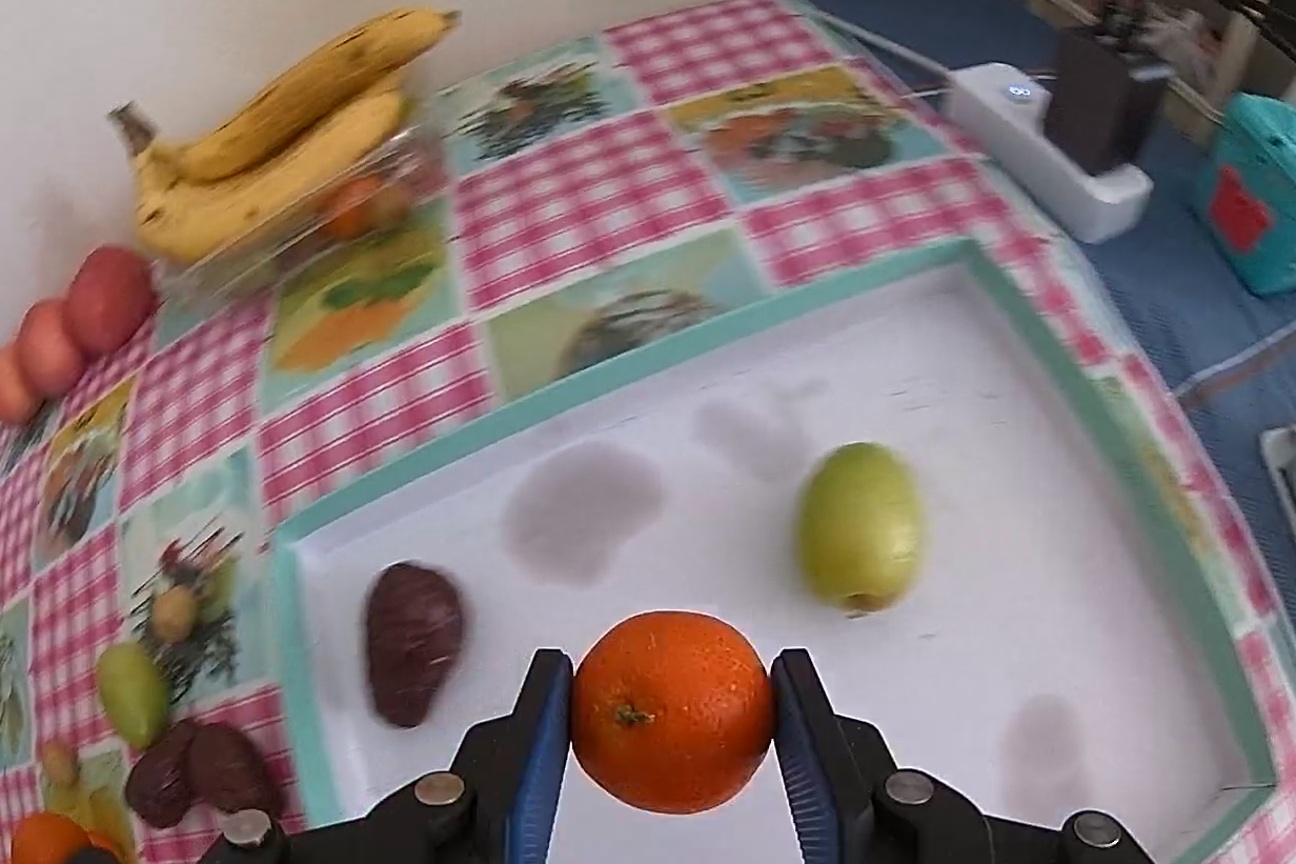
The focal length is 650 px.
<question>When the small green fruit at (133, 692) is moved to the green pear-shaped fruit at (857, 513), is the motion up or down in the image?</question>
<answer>up</answer>
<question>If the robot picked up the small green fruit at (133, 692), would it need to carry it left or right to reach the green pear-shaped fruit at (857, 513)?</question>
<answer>right</answer>
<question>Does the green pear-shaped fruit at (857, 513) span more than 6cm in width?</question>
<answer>no</answer>
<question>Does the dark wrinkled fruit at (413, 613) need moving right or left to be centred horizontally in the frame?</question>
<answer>right</answer>
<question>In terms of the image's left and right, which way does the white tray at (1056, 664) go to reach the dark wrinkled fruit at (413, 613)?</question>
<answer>left</answer>
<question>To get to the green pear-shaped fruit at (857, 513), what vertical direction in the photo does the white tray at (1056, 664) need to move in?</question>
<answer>up</answer>
